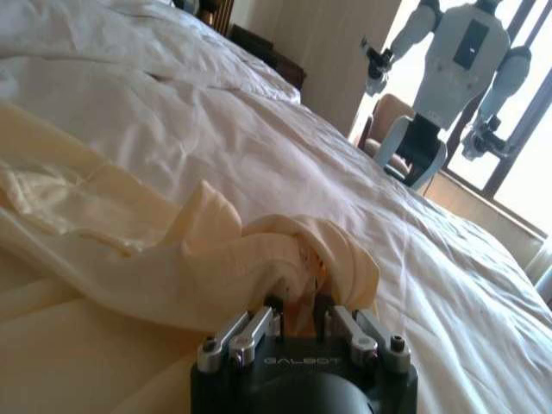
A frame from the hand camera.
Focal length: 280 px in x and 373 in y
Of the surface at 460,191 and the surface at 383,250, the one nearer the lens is the surface at 383,250.
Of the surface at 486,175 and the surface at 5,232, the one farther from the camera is the surface at 486,175.
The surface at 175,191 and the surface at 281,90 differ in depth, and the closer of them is the surface at 175,191.
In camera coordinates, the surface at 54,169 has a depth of 0.280 m.
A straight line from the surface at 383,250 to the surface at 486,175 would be 4.073 m long.
